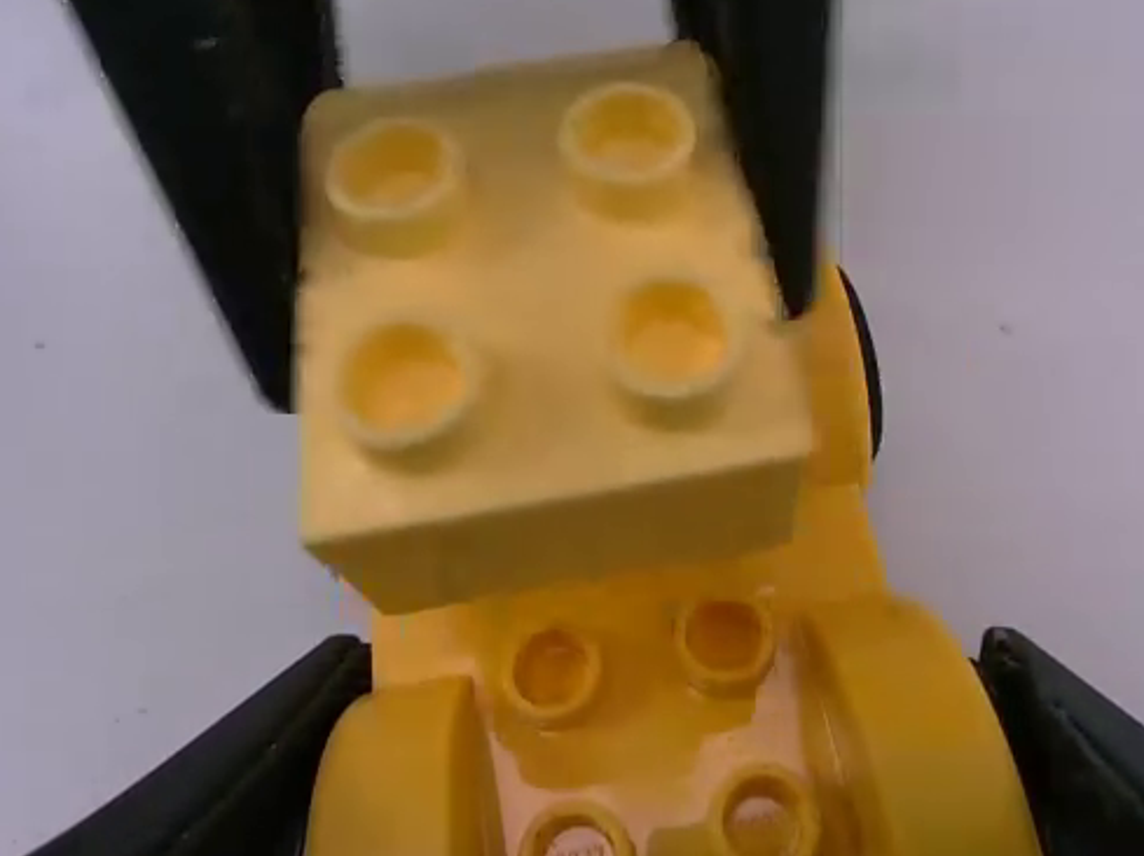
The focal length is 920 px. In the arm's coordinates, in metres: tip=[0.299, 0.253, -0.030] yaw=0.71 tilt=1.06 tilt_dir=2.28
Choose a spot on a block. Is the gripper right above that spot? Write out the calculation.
Block: pixel (550, 373)
Going straight down, the gripper lands at: (671, 686)
Error right in the image ≈ -0.007 m
Error up in the image ≈ 0.007 m
Image right, in the arm's axes = (cos(yaw), sin(yaw)) = (cos(0.71), sin(0.71)) = (0.758, 0.652)
Image up, in the arm's axes = (-sin(yaw), cos(yaw)) = (-0.652, 0.758)
Move = error right × image right + error up × image up = -0.007 × (0.758, 0.652) + 0.007 × (-0.652, 0.758) = (-0.010, 0.001) m
New position = tip + move = (0.299, 0.253) + (-0.010, 0.001) = (0.289, 0.254) m
Length of the move = √((-0.010)² + 0.001²) = 0.010 m
Lined up (within 0.02 m)? 0.010 < 0.02, so yes
